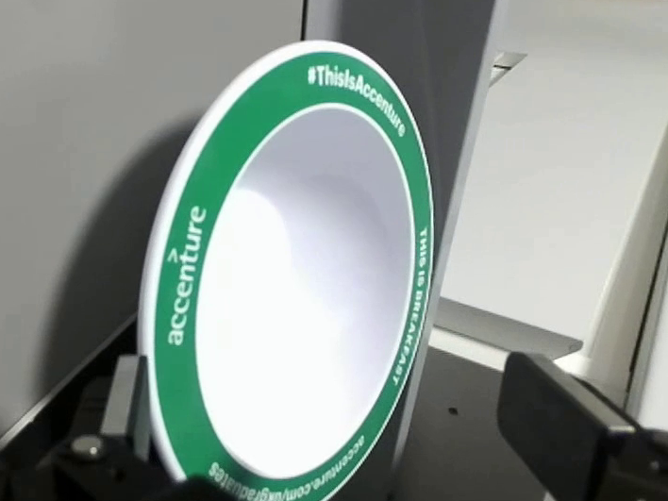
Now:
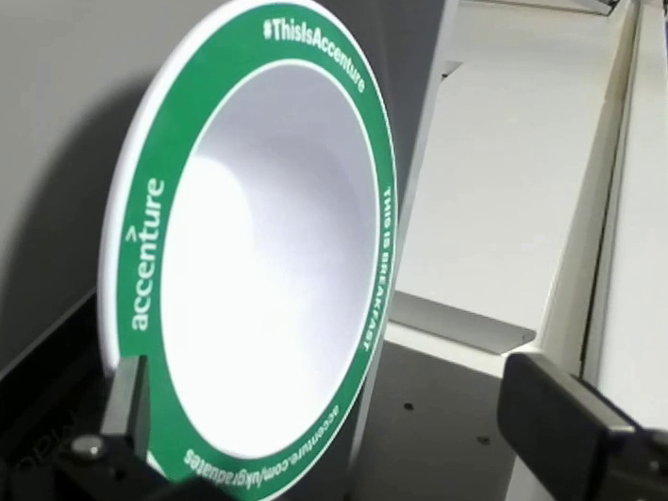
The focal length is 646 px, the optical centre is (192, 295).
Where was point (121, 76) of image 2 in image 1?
[172, 116]
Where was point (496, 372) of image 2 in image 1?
hidden
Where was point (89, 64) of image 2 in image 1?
[146, 112]
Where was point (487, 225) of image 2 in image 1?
[540, 233]
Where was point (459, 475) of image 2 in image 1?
[503, 483]
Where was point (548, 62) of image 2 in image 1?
[619, 53]
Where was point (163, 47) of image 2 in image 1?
[214, 88]
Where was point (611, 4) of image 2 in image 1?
out of view
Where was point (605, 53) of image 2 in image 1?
out of view
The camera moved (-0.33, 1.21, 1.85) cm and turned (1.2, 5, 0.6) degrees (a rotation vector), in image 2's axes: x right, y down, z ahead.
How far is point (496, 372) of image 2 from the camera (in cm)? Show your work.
In image 1: hidden, so can't triangulate
Depth by eye ≈ 31.3 cm
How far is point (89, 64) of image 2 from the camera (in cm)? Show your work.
In image 1: (146, 112)
Lens distortion: small
Corrected for the turn = (146, 112) rotated by (-1.2, -5, -0.6) degrees = (87, 126)
Disparity in y = 126 - 64 = 62 px
Pixels from centre = 126 - 295 = -169 px
Depth = (focal length × move down - pixels from centre × move ahead) / disparity = (646 × 1.21 - (-169) × 1.85) / 62 = (781.66 - (-312.65)) / 62 = 1094.31 / 62 = 17.7 cm
